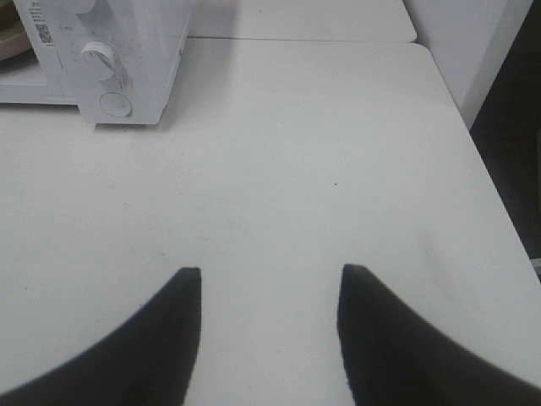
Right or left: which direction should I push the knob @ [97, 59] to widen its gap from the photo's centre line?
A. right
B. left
B
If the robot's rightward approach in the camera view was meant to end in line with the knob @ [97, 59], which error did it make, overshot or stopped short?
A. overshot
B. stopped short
A
